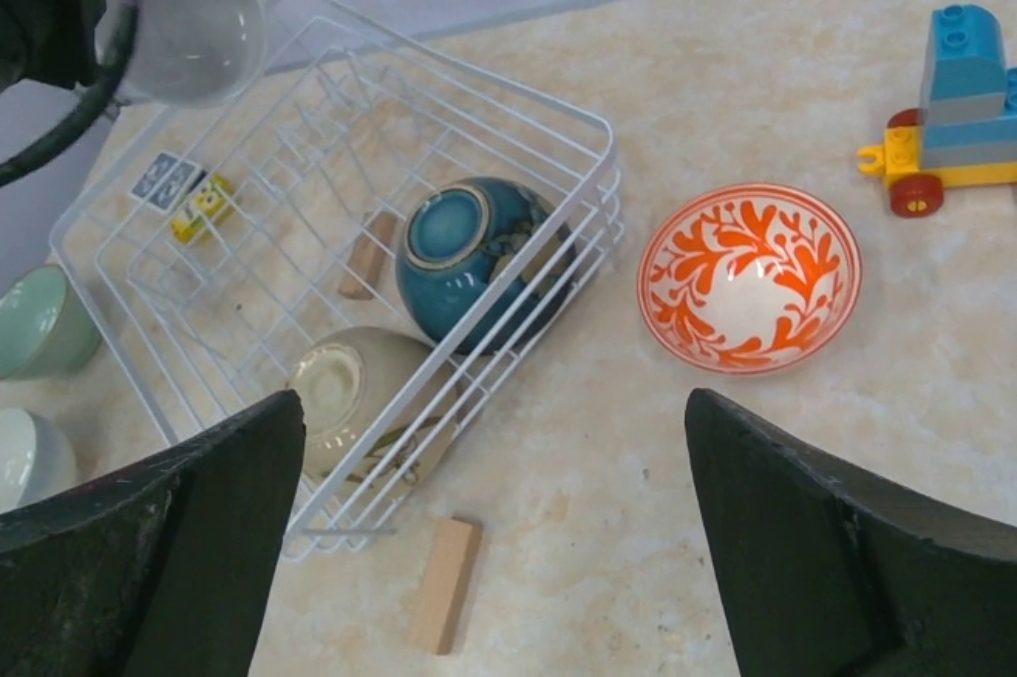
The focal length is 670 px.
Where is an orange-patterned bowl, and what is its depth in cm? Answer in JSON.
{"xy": [748, 275], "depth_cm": 40.1}
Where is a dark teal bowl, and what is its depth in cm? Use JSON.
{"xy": [482, 252], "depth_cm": 39.6}
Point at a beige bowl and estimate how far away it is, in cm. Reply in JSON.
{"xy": [351, 384], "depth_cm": 39.5}
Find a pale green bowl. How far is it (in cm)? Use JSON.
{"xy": [39, 322], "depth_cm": 65.0}
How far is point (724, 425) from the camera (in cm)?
12.4
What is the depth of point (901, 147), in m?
0.384
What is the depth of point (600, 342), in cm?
44.0
